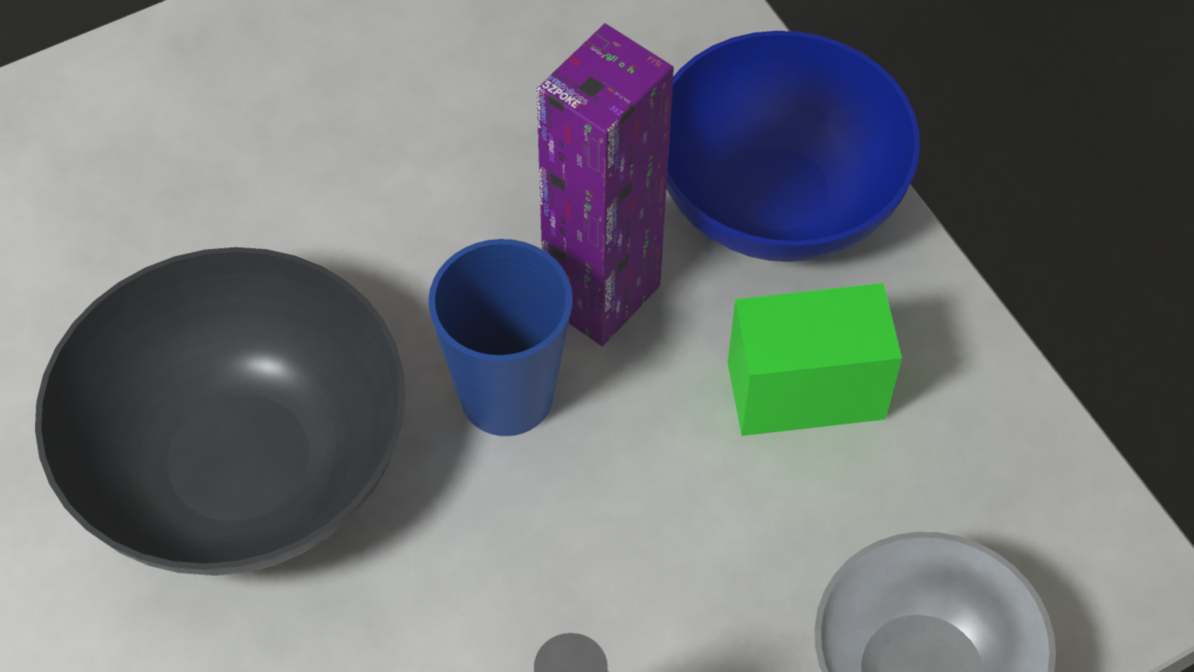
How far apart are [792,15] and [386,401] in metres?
1.354

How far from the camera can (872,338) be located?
0.980 metres

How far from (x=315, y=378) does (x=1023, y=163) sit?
4.205 feet

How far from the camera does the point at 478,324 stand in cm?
101.3

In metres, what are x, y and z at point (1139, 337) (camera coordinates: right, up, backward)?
(0.545, -0.001, -2.032)

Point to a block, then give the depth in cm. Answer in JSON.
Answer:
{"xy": [813, 359], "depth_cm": 97.4}

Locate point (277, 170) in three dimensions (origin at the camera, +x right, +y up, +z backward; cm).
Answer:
(-17.4, 9.0, -110.5)

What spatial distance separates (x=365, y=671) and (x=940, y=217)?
4.174ft

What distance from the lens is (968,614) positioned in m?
0.962

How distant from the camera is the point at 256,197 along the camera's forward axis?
1.095 metres

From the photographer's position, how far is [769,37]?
1.089 meters

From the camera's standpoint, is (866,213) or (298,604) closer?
(298,604)

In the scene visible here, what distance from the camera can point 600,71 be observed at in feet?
2.975

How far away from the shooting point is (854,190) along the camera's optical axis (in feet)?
3.578

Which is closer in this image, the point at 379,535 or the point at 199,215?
the point at 379,535

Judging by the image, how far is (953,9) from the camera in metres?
2.249

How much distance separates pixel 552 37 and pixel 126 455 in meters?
0.345
